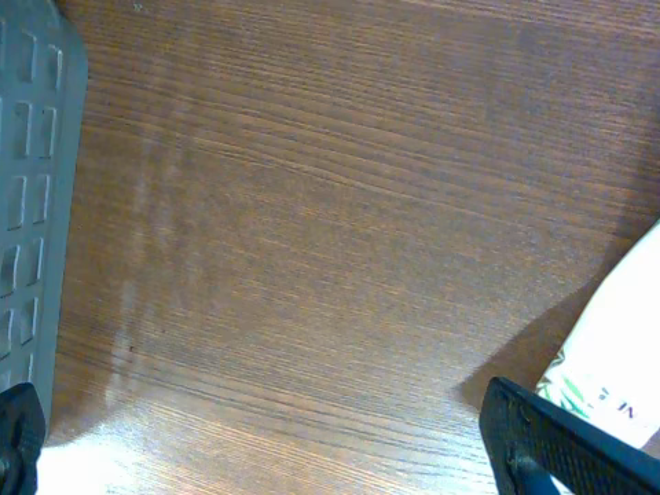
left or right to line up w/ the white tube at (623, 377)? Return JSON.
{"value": "right"}
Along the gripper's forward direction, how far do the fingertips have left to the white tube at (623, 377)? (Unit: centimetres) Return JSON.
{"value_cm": 12.4}
